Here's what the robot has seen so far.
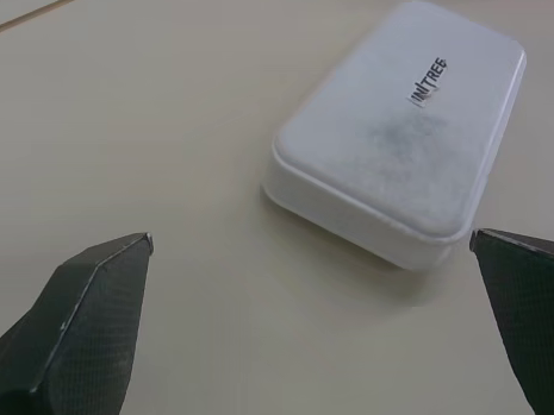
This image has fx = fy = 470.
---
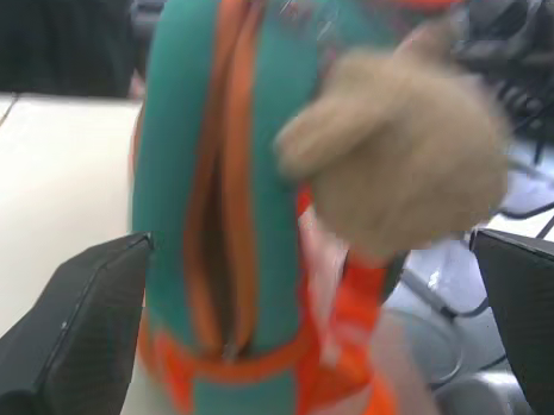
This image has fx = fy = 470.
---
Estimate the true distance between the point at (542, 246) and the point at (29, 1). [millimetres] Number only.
958
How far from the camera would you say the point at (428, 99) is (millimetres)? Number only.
127
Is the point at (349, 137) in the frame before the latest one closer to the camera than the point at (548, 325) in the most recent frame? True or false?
false
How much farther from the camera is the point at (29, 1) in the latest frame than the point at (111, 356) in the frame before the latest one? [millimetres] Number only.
743
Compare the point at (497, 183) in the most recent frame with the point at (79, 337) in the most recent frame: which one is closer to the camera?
point at (79, 337) in the most recent frame
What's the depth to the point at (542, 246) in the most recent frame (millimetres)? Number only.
85
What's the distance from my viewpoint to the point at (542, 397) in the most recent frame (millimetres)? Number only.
77
